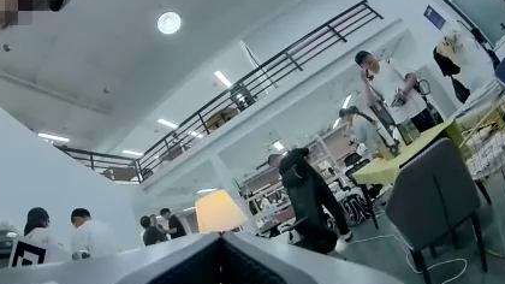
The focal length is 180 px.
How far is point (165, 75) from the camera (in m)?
5.050
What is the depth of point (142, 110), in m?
5.395
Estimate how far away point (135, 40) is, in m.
4.141
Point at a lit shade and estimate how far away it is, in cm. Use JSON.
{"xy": [220, 212], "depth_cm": 66.3}
